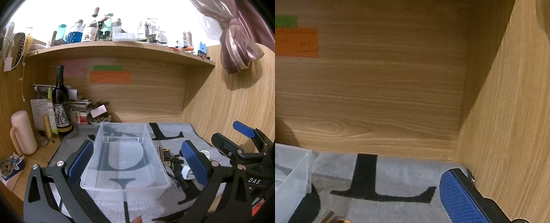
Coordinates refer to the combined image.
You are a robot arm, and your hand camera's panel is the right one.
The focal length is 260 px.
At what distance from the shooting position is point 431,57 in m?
0.534

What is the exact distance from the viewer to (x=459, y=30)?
1.722 ft

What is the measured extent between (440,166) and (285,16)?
44.2cm

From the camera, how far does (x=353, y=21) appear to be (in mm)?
496

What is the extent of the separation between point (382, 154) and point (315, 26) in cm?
31.7

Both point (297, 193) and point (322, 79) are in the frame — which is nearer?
point (297, 193)

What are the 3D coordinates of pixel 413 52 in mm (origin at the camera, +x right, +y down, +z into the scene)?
(4, -120, 528)

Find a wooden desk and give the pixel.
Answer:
(426, 152)

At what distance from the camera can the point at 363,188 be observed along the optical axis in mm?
423

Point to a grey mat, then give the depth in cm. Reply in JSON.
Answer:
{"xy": [379, 206], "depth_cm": 38.1}

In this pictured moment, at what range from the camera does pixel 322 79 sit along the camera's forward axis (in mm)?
520

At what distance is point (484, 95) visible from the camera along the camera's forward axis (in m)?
0.452

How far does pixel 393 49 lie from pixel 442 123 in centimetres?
19.2

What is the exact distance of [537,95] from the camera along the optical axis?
285mm

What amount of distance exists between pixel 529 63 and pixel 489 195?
0.202 m

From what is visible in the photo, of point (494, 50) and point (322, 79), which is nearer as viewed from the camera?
point (494, 50)

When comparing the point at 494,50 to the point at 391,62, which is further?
the point at 391,62

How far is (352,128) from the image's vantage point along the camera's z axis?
55.5 cm

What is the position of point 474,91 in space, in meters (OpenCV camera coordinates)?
(0.124, -0.038, 0.497)
